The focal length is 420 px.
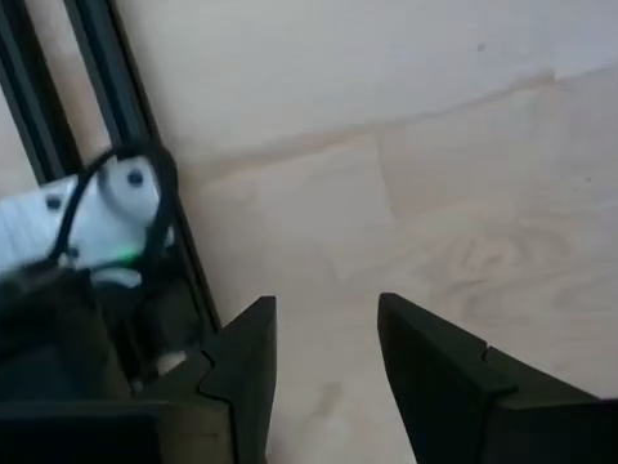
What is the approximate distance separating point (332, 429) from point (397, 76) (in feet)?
0.727

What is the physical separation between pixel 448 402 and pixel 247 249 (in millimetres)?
196

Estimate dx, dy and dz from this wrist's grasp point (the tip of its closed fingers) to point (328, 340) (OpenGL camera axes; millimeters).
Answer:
(8, -48, -152)

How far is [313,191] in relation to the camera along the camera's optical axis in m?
0.242

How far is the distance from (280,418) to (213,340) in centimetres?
22.8

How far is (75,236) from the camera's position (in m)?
0.242

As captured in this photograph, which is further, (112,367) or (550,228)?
(550,228)

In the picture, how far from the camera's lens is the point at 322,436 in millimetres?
278

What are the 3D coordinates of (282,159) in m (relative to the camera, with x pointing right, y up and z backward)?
(-0.016, 0.042, -0.240)

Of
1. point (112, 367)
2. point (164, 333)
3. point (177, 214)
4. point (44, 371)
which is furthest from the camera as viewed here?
point (177, 214)

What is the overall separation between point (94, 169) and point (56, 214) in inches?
1.65

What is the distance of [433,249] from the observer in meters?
0.240

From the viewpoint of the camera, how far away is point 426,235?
23.9cm

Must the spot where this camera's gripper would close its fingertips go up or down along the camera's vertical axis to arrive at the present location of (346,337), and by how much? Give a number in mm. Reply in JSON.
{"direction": "down", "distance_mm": 45}

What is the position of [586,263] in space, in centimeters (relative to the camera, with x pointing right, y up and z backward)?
(14.8, -1.7, -23.0)

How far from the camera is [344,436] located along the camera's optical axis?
0.275m

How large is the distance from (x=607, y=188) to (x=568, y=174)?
0.066 feet

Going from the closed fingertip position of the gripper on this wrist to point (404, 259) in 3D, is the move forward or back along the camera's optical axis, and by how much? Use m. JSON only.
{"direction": "forward", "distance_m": 0.134}

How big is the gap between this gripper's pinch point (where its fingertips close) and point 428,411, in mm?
39

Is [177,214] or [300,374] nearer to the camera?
[177,214]

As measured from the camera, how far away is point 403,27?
21.7cm

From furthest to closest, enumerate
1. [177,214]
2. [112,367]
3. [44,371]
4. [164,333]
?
[177,214] → [164,333] → [112,367] → [44,371]

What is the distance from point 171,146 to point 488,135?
179mm

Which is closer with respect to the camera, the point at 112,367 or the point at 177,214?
the point at 112,367

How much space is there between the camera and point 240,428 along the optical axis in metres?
0.064

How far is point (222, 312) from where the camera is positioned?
26.8cm

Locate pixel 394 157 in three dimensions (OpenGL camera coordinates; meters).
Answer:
(0.046, 0.041, -0.232)
